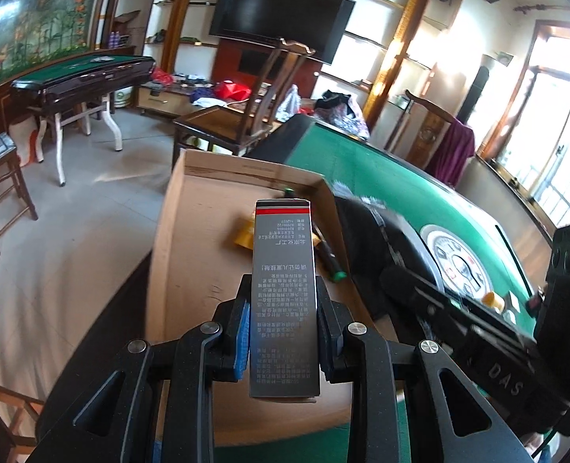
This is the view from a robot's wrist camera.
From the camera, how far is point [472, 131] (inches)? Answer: 38.9
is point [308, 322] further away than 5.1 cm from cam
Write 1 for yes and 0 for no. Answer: 1
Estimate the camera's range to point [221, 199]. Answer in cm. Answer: 28.6
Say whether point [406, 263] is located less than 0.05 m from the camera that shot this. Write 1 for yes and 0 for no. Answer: 0
